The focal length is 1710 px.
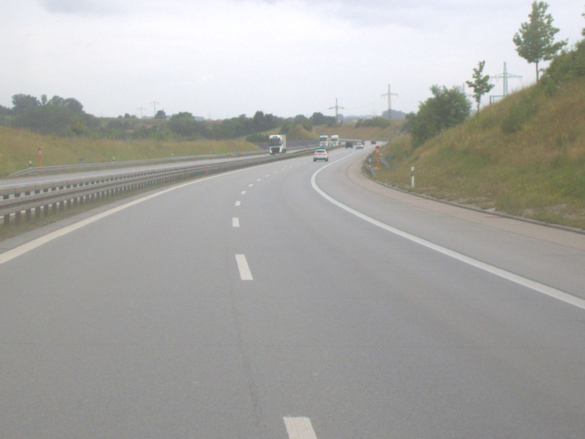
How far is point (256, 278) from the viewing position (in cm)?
2189

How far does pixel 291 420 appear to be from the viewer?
397 inches

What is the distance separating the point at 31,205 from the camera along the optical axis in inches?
1429

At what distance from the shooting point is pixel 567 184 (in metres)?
54.1

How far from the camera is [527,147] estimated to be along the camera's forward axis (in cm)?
7867

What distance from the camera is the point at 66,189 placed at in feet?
143

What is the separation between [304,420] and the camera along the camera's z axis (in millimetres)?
10040

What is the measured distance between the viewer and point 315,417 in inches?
402
